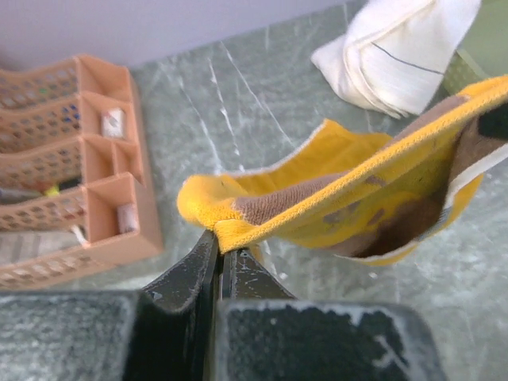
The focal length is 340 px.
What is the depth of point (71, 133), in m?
0.568
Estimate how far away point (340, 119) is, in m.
0.529
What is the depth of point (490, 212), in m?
0.439
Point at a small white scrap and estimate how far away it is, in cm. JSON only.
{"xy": [114, 115], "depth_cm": 53.8}
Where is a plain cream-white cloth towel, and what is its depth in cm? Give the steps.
Position in the image: (383, 63)
Endpoints: (353, 19), (446, 68)
Span in pixels = sqrt((446 - 353)**2 + (68 - 19)**2) = 105 px
Physical span ~ 14.9 cm
Distance from the camera = focal length * physical span / span in pixels = 340 * 14.9 / 105 = 48.2 cm
